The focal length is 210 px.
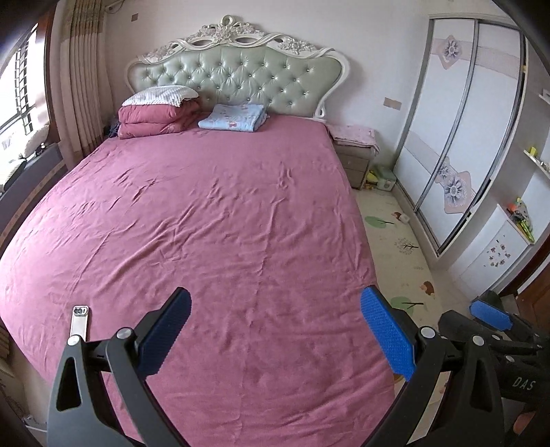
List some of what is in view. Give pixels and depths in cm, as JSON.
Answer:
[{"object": "nightstand", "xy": [354, 162], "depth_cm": 172.7}, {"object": "pillow", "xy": [158, 115], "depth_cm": 121.6}, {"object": "folded blue blanket", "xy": [232, 117], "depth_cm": 145.1}, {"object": "pink sheet", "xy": [213, 220], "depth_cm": 73.1}]

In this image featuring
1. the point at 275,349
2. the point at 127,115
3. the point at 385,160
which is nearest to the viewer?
the point at 275,349

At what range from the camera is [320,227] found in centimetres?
75.4

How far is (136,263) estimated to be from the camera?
0.565 meters

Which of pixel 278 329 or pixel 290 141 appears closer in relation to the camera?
pixel 278 329

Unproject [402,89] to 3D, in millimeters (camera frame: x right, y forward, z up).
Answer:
(1235, 1443, 1372)

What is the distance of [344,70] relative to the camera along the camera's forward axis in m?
1.356

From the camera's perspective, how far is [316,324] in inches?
19.76

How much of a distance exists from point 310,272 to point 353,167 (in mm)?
1473

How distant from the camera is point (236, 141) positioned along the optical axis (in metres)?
1.257

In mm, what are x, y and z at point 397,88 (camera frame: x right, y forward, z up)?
(1180, 1453, 1370)

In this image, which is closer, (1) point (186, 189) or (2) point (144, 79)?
(1) point (186, 189)

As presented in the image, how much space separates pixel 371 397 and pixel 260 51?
6.987ft

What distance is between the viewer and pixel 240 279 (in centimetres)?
58.0

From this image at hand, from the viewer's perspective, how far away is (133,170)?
0.960 m

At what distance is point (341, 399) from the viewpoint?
354mm

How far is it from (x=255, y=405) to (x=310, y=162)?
1.107 m

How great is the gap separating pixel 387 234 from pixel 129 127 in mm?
2279
